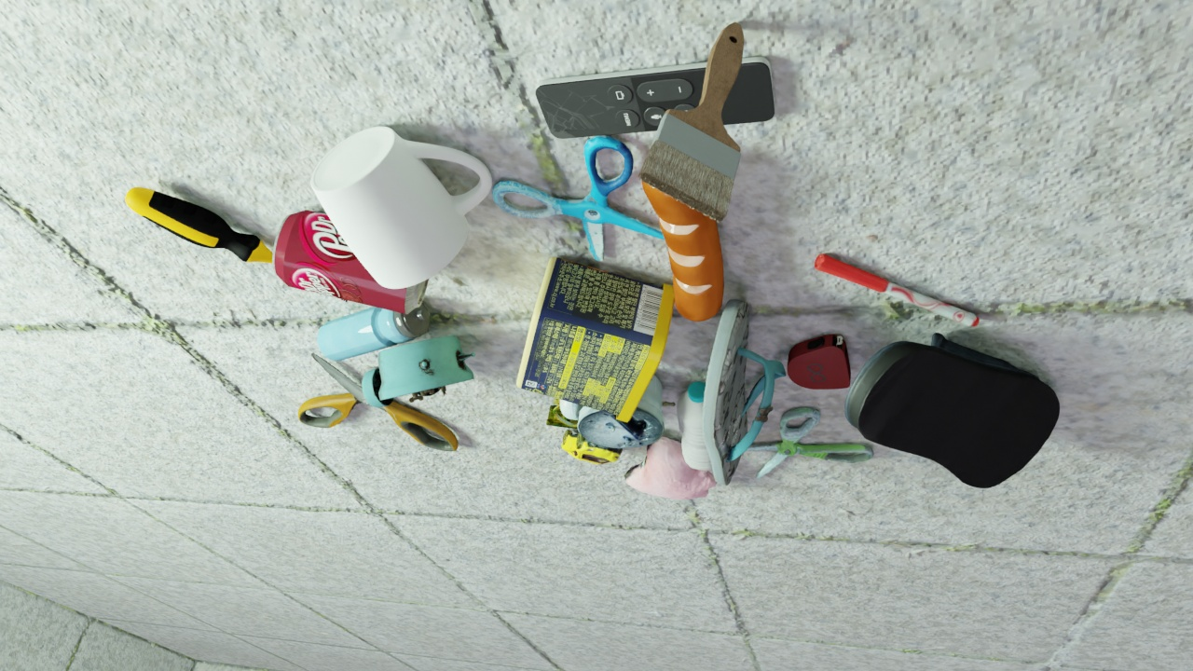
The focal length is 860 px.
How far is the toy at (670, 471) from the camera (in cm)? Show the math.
Opposite edges: (647, 447), (707, 495)
Physical size across the line of sight ≈ 8.4 cm
Size in the image = √((707 - 647)² + (495 - 447)²) = 77 px
Distance from the camera = focal length × physical size / size in the image = 860 × 8.4 / 77 = 93.8 cm
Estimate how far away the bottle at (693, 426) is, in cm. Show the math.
Opposite edges: (692, 381), (699, 470)
Physical size across the line of sight ≈ 8.8 cm
Size in the image = √((699 - 692)² + (470 - 381)²) = 89 px
Distance from the camera = focal length × physical size / size in the image = 860 × 8.8 / 89 = 85.0 cm
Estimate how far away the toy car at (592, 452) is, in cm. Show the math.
Opposite edges: (563, 436), (617, 460)
Physical size across the line of sight ≈ 6.3 cm
Size in the image = √((617 - 563)² + (460 - 436)²) = 59 px
Distance from the camera = focal length × physical size / size in the image = 860 × 6.3 / 59 = 91.8 cm
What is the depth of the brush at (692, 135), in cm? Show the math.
Opposite edges: (739, 25), (666, 194)
Physical size across the line of sight ≈ 9.5 cm
Size in the image = √((739 - 666)² + (194 - 25)²) = 184 px
Distance from the camera = focal length × physical size / size in the image = 860 × 9.5 / 184 = 44.4 cm
